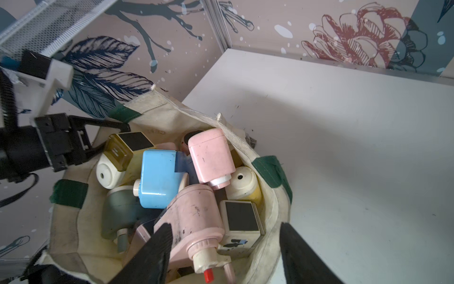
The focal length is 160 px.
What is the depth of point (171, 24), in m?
0.540
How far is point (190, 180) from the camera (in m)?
0.234
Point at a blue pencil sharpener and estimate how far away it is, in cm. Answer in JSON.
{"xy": [164, 176], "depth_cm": 23.1}
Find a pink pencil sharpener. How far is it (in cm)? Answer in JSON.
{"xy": [208, 146], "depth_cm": 19.3}
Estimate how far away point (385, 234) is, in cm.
24.8
